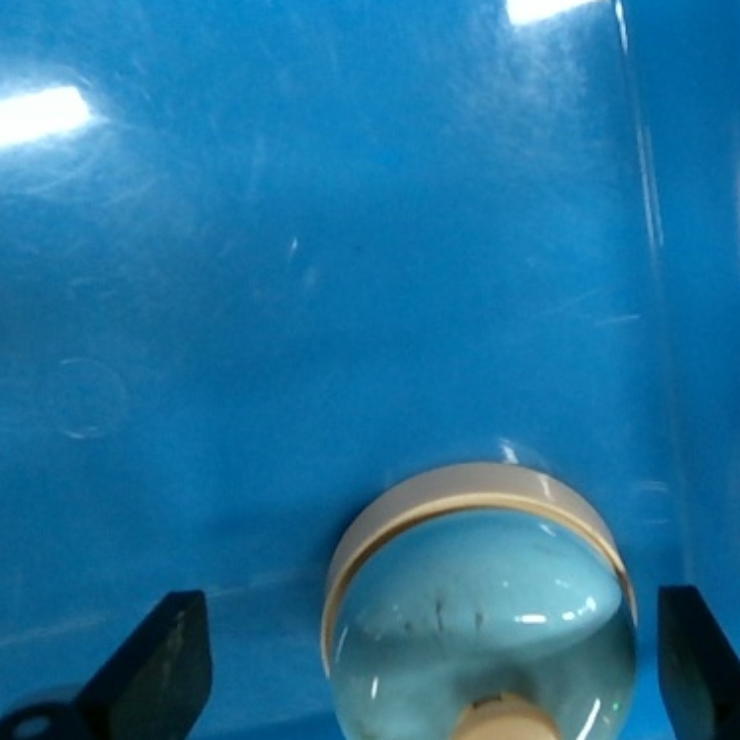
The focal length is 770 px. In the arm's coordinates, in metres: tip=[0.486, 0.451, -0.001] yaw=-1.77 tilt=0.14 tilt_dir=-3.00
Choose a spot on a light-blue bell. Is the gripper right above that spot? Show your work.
Light-blue bell: pixel (478, 608)
Where the gripper would land: (432, 602)
Gap right in the image ≈ 0.008 m
Gap up in the image ≈ 0.019 m
Image right, in the arm's axes = (cos(yaw), sin(yaw)) = (cos(-1.77), sin(-1.77)) = (-0.198, -0.980)
Image up, in the arm's axes = (-sin(yaw), cos(yaw)) = (0.980, -0.198)
Move = gap right · image right + gap up · image up = 0.008 · (-0.198, -0.980) + 0.019 · (0.980, -0.198) = (0.017, -0.012) m
Target = tip + move = (0.486, 0.451) + (0.017, -0.012) = (0.503, 0.439) m
Length of the move = √(0.017² + (-0.012)²) = 0.021 m
Lined up (within 0.02 m)? 0.021 ≥ 0.02, so no
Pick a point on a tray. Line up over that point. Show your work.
Tray: pixel (241, 243)
Where the gripper would land: (432, 602)
Gap right in the image ≈ -0.033 m
Gap up in the image ≈ 0.078 m
Image right, in the arm's axes = (cos(yaw), sin(yaw)) = (cos(-1.77), sin(-1.77)) = (-0.198, -0.980)
Image up, in the arm's axes = (-sin(yaw), cos(yaw)) = (0.980, -0.198)
Move = gap right · image right + gap up · image up = -0.033 · (-0.198, -0.980) + 0.078 · (0.980, -0.198) = (0.083, 0.017) m
Target = tip + move = (0.486, 0.451) + (0.083, 0.017) = (0.569, 0.468) m
Length of the move = √(0.083² + 0.017²) = 0.085 m
Lined up before the move (within 0.02 m)? 0.085 ≥ 0.02, so no
